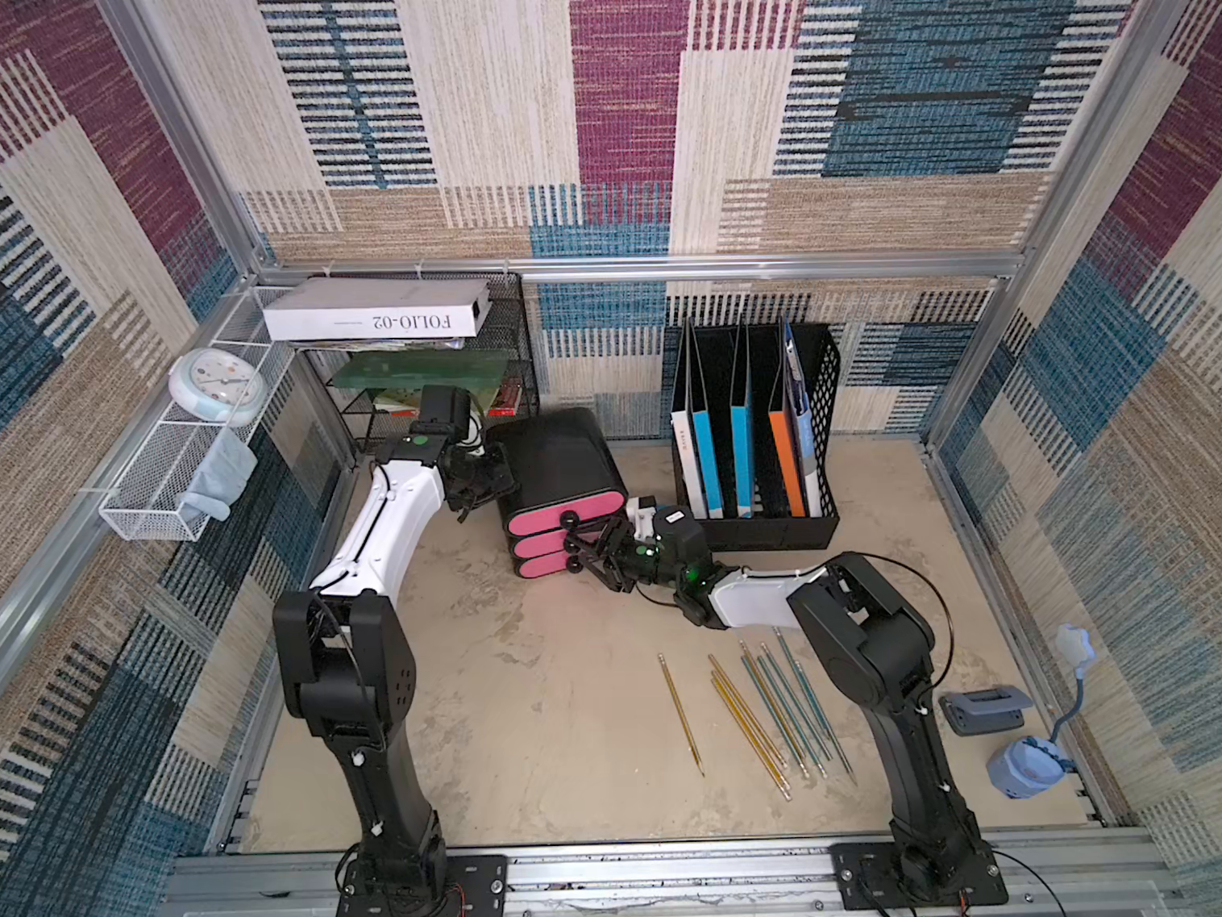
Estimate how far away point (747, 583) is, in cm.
72.1
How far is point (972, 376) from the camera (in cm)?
112.6
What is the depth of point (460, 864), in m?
0.766
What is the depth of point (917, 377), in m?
1.166
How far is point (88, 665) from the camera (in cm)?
65.8
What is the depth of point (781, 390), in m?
0.880
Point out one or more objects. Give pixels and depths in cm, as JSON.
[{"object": "white folio box", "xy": [341, 309], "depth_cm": 79.9}, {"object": "orange folder", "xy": [794, 485], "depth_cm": 97.0}, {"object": "black mesh file holder", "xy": [747, 461], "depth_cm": 92.3}, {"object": "teal folder", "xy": [741, 433], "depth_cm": 87.8}, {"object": "white wire basket", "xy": [172, 487], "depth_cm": 71.6}, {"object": "white round clock", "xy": [226, 386], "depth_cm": 76.9}]
